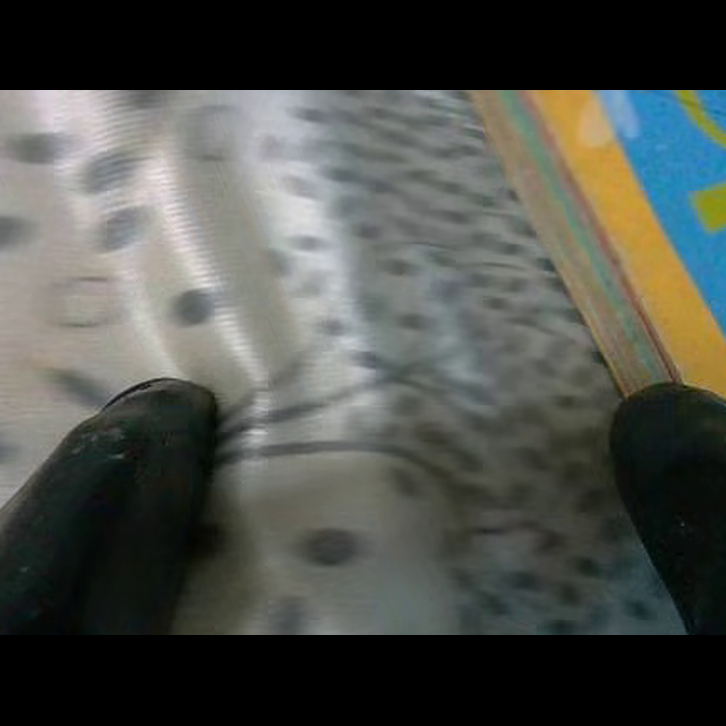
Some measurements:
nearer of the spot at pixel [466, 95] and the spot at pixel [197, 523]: the spot at pixel [197, 523]
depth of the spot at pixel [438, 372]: 4.0 inches
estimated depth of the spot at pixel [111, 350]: 3.8 inches
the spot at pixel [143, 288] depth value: 3.9 inches
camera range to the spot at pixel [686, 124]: 5.0 inches
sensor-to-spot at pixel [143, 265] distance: 3.9 inches
